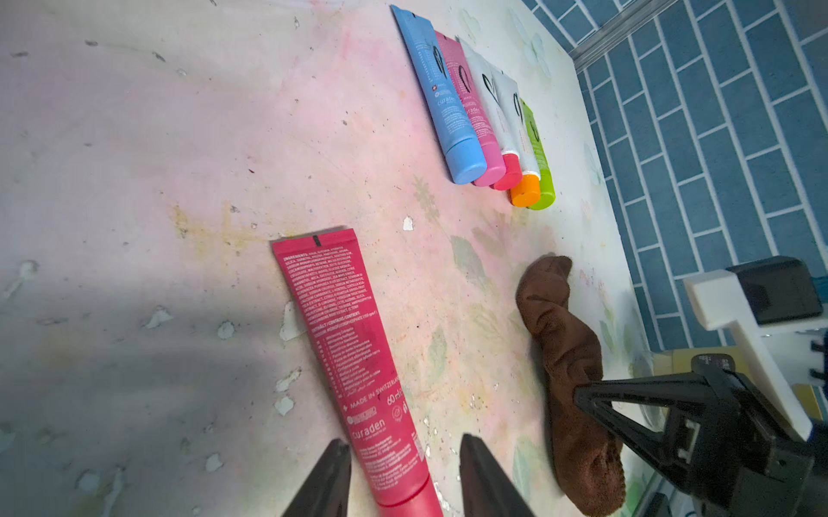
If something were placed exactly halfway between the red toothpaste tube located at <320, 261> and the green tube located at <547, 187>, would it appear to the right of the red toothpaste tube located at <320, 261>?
yes

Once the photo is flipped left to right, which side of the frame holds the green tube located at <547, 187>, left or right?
left

